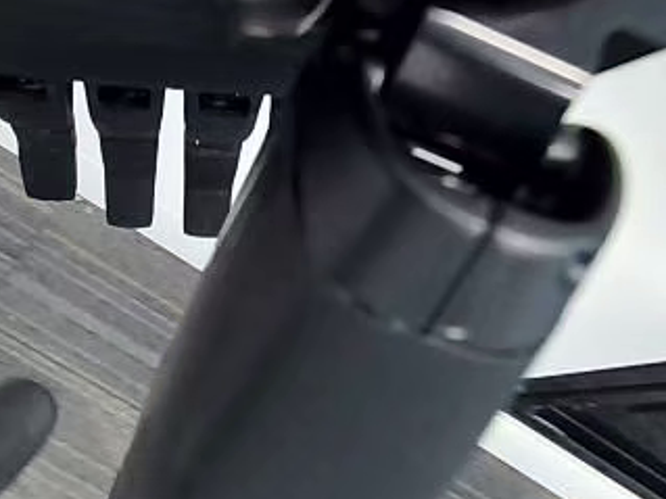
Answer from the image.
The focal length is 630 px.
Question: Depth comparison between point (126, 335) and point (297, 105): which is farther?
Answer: point (126, 335)

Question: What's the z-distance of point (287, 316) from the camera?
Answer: 2.4 inches

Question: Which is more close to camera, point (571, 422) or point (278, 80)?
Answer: point (278, 80)

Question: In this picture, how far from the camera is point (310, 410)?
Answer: 2.5 inches

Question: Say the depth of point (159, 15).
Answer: 2.3 inches

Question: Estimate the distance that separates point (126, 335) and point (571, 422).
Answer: 16.9 inches

